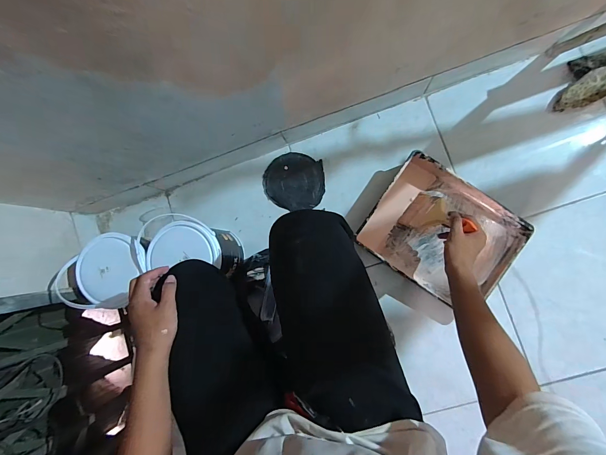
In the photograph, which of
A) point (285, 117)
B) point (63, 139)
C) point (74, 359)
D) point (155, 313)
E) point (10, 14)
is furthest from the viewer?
point (74, 359)

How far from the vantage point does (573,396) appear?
72.1 centimetres

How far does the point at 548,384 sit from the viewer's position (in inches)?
28.77

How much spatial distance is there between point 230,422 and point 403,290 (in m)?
0.506

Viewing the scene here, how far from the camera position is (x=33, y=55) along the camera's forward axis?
1.213 feet

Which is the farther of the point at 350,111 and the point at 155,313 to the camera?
the point at 350,111

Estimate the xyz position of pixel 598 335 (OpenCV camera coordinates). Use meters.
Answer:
(0.709, 0.260, 0.734)

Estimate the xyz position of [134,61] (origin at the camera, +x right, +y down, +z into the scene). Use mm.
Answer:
(-236, -231, 427)

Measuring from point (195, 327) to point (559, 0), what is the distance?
0.931 metres

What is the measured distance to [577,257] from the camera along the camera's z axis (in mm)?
746

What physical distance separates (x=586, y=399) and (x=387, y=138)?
0.789 meters

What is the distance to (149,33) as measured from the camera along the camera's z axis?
0.396m

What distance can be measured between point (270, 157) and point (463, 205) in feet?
1.730

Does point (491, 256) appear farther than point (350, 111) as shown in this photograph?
No

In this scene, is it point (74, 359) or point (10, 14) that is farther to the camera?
point (74, 359)

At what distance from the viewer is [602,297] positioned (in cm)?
73.4

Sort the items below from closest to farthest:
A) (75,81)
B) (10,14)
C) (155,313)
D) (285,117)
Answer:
(10,14) < (75,81) < (155,313) < (285,117)

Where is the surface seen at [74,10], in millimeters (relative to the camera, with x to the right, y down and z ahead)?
(-258, -244, 346)

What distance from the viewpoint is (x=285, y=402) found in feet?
1.681

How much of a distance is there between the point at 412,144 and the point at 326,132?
0.236 metres

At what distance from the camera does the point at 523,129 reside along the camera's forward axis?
780mm

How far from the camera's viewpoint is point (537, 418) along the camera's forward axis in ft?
1.030

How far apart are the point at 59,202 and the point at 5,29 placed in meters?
0.579
